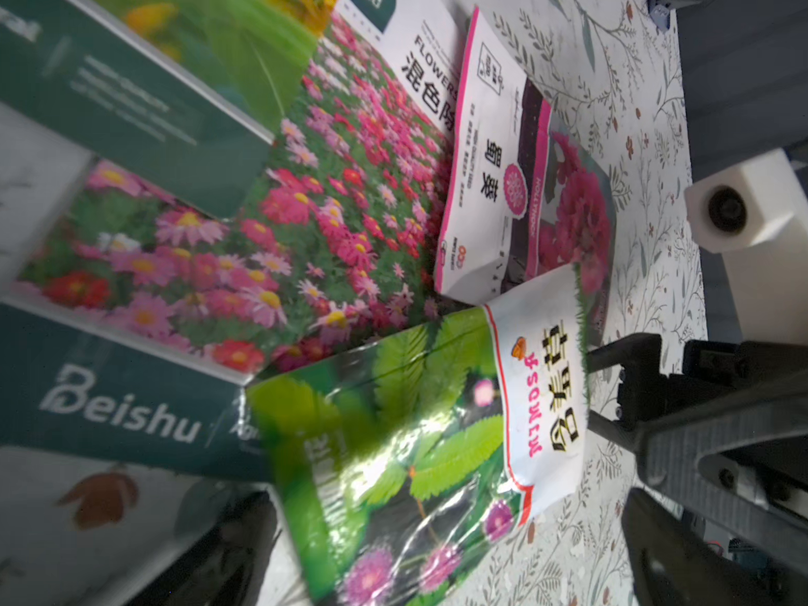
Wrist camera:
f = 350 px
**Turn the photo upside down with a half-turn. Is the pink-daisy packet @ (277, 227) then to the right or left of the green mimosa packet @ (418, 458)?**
right

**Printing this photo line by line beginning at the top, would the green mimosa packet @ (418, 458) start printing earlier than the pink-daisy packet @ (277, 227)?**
no

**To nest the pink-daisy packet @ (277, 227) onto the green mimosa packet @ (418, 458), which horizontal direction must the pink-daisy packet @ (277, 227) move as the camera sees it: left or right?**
right

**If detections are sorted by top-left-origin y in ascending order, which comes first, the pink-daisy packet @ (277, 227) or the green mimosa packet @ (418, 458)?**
the pink-daisy packet

